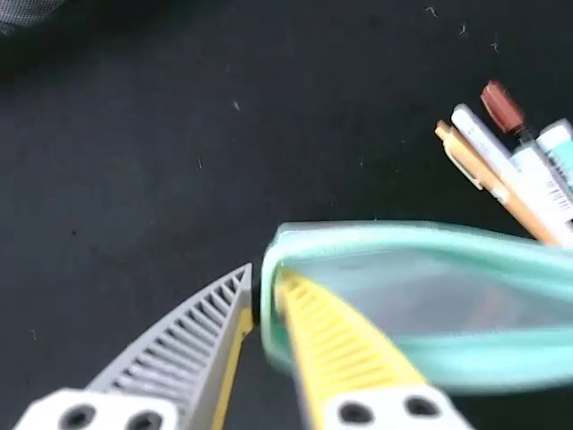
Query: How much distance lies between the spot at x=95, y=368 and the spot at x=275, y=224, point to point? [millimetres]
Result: 179mm
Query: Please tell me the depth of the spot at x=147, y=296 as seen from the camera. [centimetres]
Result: 32.0cm
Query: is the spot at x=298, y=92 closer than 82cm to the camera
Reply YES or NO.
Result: YES
